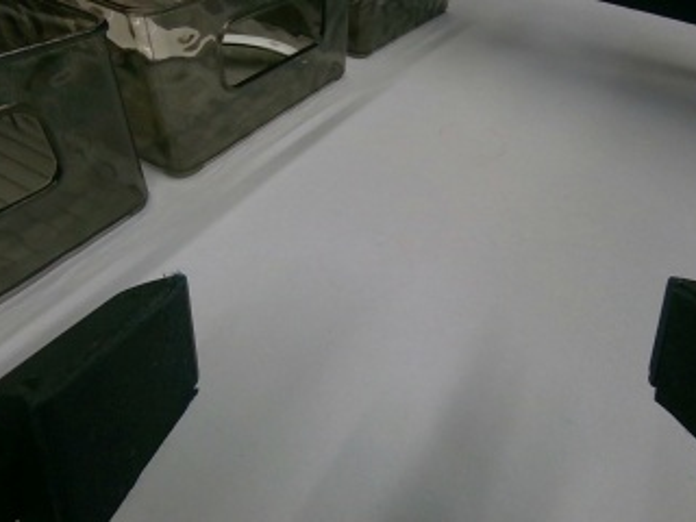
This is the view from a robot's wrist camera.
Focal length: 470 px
Operator: For this image, is point (677, 340) less than 20 centimetres away from the camera? (Y/N)
Robot: Y
Operator: Which is farther away in this picture, point (359, 233) or point (651, 390)? Tell me briefly.
Robot: Point (359, 233) is deeper.
Operator: From this vantage point, how far off is point (207, 29)? No need to be exact. Tell me briefly.
Robot: It's 20 centimetres away.
Operator: Which of these two is further from the camera: point (429, 196), point (542, 431)? Tell me briefly.
Robot: I think point (429, 196).
Operator: From where this photo was taken, how far away is point (588, 344)? No need to be exact. Tell me briefly.
Robot: 18 centimetres or so.
Operator: What's the 3D distance point (542, 431) to point (429, 196)? No need to be exact. Tell me briefly.
Robot: Just about 12 centimetres.
